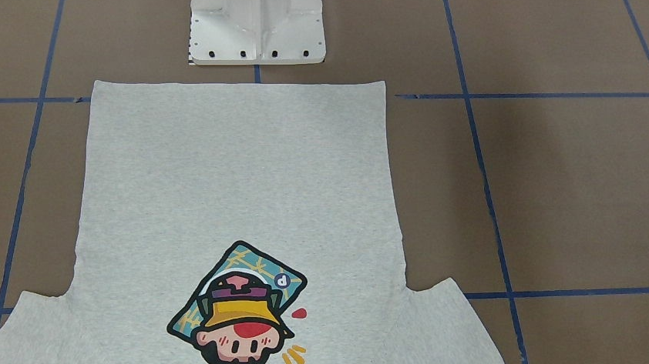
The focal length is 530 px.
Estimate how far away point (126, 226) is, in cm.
87.6
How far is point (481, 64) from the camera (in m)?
1.062
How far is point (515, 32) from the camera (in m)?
1.099
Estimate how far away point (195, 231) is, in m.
0.880
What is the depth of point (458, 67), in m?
1.056
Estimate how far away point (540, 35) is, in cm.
109.9
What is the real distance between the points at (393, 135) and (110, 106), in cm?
51.8
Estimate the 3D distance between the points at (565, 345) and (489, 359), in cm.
12.6
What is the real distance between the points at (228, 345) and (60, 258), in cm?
30.5
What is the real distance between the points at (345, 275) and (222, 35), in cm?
54.2
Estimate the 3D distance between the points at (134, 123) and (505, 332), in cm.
72.5
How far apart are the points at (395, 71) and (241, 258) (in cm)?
49.1
